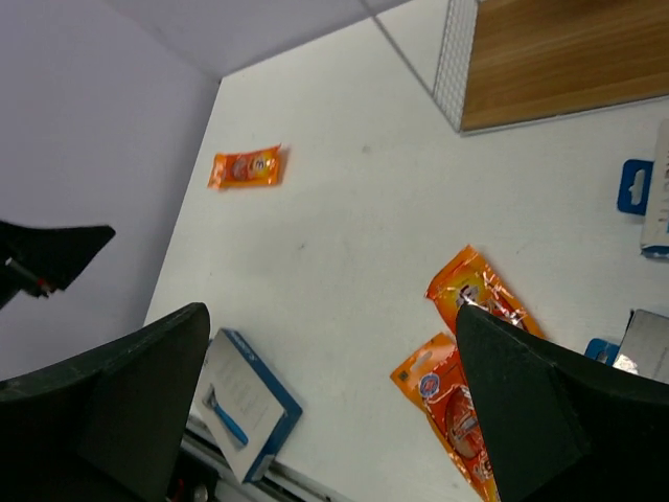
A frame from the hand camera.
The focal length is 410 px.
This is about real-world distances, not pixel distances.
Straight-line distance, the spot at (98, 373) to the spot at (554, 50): 53 centimeters.
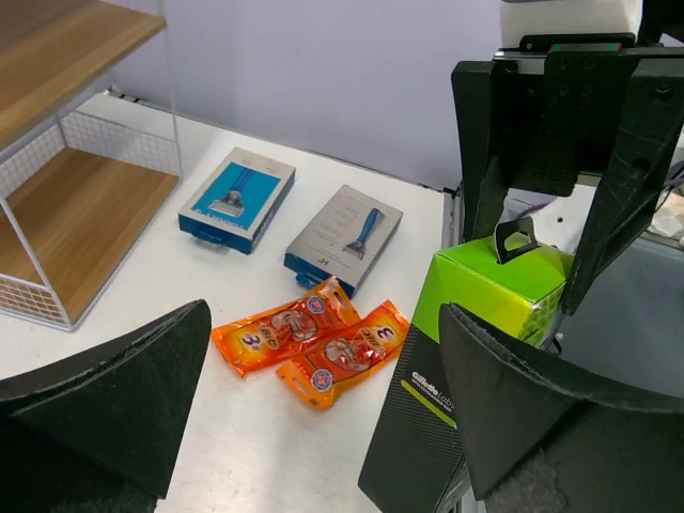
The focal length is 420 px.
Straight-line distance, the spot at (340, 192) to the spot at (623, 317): 51 centimeters.
